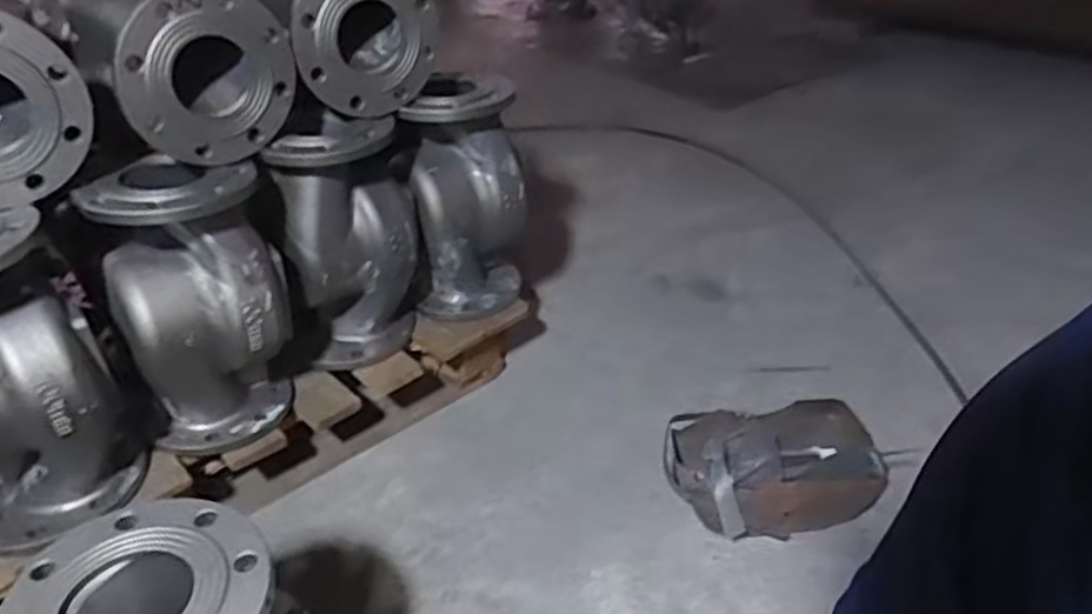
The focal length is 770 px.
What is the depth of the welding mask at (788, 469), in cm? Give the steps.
Opposite edges: (669, 483), (884, 460)
Physical size: about 31.8 cm
Apparent size = sqrt((884 - 669)^2 + (483 - 460)^2) = 216 px
Depth = focal length * physical size / apparent size = 770 * 31.8 / 216 = 113.4 cm
